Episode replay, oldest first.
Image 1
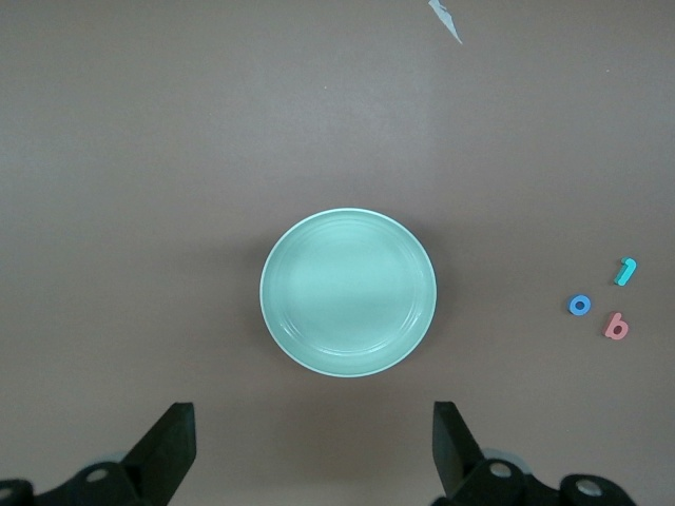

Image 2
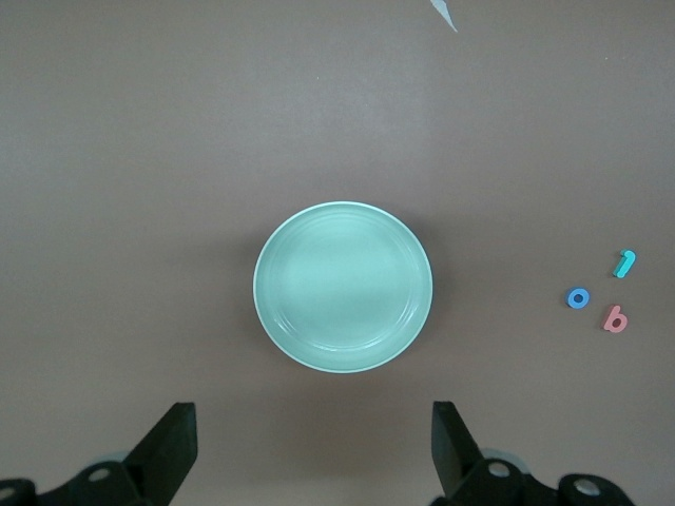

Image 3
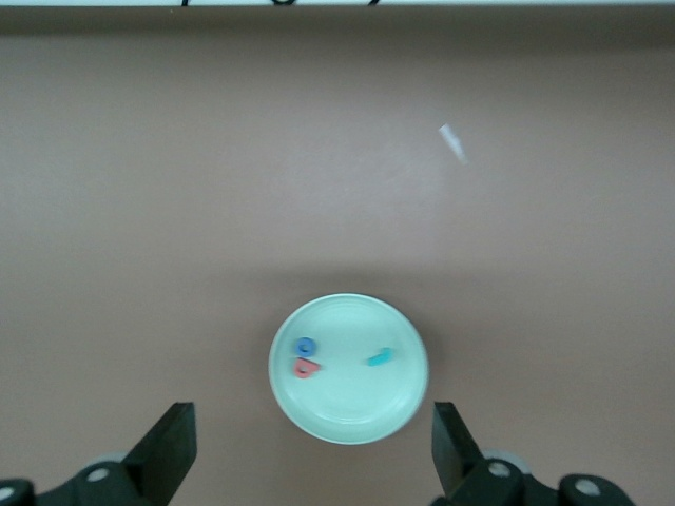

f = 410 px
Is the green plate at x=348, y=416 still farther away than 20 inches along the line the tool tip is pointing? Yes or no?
No.
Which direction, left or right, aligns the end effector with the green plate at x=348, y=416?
Right.
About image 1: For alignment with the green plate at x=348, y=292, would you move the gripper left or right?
Right.
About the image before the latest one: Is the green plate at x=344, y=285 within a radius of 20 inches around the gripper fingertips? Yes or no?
Yes.
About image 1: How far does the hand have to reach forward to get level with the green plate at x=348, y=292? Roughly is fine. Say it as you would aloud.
Twelve inches.
